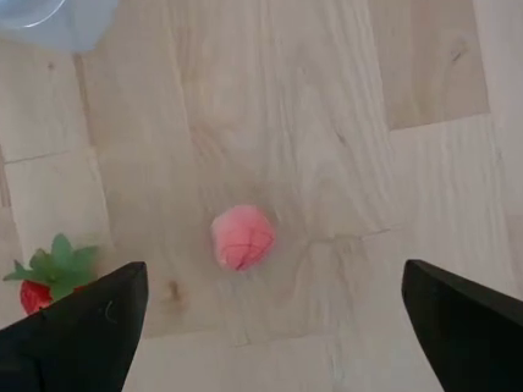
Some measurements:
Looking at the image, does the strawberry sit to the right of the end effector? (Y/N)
N
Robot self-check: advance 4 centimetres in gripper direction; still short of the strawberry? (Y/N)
Y
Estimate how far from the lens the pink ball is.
16.5 centimetres, roughly.
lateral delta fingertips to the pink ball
Approximately 0.7 centimetres to the left.
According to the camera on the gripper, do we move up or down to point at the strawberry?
Direction: down.
